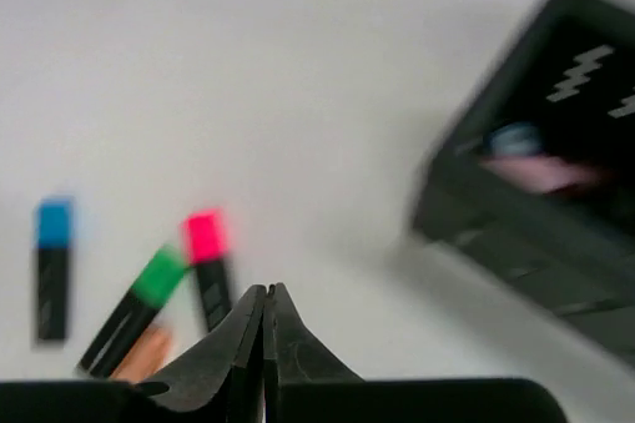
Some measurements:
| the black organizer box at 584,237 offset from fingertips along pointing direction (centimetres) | 4 |
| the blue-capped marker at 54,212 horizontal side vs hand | left |
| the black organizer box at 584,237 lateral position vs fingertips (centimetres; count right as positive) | +12 |
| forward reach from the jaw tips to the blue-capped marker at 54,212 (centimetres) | 16 |
